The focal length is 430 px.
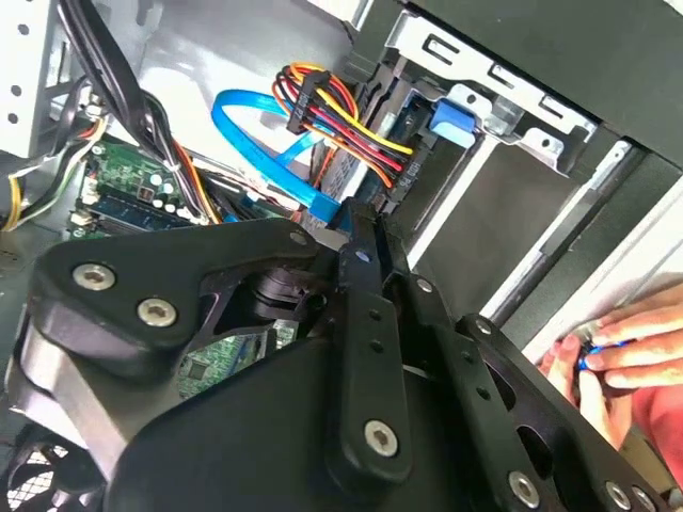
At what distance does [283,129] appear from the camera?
312 mm

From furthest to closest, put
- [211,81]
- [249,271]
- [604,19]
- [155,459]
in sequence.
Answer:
[211,81], [604,19], [249,271], [155,459]

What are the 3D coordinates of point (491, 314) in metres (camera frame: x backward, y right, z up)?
(-0.191, 0.069, -0.027)

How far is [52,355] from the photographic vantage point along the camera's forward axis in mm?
65

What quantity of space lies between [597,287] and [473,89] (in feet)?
1.092

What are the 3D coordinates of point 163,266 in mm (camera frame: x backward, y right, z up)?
(-78, -33, -2)

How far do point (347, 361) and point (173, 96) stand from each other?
0.282 metres

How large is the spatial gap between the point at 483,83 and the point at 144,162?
0.816ft

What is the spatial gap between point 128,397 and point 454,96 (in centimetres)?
13.9

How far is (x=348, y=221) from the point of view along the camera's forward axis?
0.144 metres

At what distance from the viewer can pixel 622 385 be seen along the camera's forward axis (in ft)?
1.245

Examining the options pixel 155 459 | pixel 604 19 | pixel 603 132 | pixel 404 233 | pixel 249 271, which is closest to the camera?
pixel 155 459

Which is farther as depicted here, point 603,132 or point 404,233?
point 404,233

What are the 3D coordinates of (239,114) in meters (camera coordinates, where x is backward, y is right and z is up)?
(-0.306, -0.072, 0.101)

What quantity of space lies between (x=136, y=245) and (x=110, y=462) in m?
0.037

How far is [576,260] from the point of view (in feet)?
0.564

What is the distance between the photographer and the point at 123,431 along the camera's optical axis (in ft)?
0.195

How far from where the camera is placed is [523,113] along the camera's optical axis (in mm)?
158

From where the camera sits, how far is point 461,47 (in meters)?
0.135

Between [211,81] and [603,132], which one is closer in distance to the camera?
[603,132]

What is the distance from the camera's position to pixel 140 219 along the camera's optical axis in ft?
0.985

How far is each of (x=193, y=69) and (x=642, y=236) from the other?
1.306 feet

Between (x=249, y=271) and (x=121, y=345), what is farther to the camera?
(x=249, y=271)
